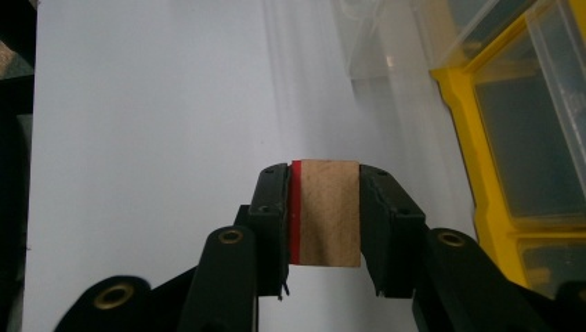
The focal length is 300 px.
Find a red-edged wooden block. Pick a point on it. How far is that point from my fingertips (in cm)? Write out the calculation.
Where the fingertips would meet: at (316, 183), depth ≈ 11.2 cm
Red-edged wooden block: at (329, 210), depth ≈ 8.1 cm
Ahead = object depth − fingertip depth = 8.1 − 11.2 = -3.1 cm
Right of the fingertips ≈ 0.1 cm
Down from the fingertips ≈ 0.6 cm
Total distance = √(ahead² + right² + down²) = √((-3.1)² + 0.1² + 0.6²) = 3.2 cm
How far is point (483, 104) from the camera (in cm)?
21.6
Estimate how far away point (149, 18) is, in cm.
25.5
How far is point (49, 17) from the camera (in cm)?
25.1
